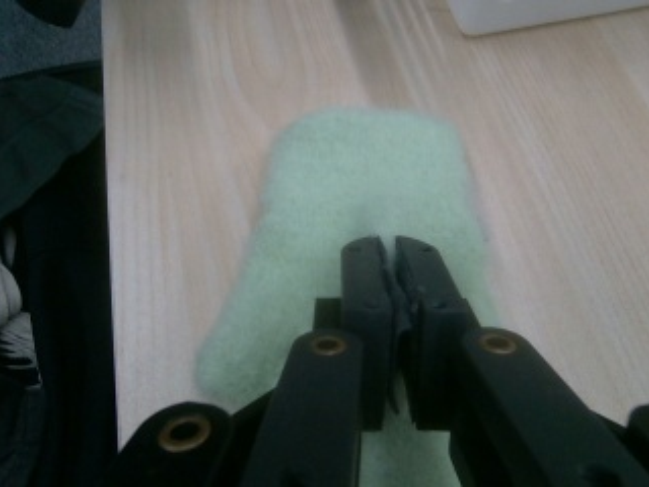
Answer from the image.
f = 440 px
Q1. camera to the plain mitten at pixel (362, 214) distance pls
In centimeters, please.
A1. 10.4 cm

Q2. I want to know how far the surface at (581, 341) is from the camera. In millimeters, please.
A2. 122 mm

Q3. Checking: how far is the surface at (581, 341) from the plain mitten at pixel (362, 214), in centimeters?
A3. 7.5 cm

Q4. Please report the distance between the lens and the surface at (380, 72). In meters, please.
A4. 0.163 m

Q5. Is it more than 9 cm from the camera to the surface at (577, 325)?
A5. yes

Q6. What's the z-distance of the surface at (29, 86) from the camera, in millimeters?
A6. 271 mm

